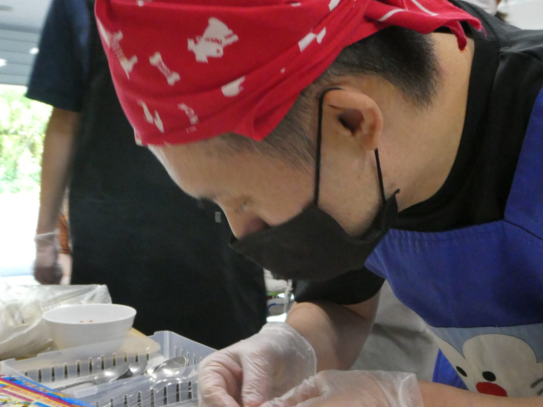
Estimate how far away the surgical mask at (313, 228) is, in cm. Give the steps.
Edge pixels: (339, 88), (237, 252)
True size ≈ 15.6 cm
Size in the image = √((339 - 237)² + (252 - 88)²) = 193 px
Focal length ≈ 680 px
Distance from the camera = focal length × true size / size in the image = 680 × 15.6 / 193 = 55.0 cm
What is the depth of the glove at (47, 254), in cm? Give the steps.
Edge pixels: (42, 233), (49, 284)
True size ≈ 9.2 cm
Size in the image = √((49 - 42)² + (284 - 233)²) = 51 px
Distance from the camera = focal length × true size / size in the image = 680 × 9.2 / 51 = 122.7 cm
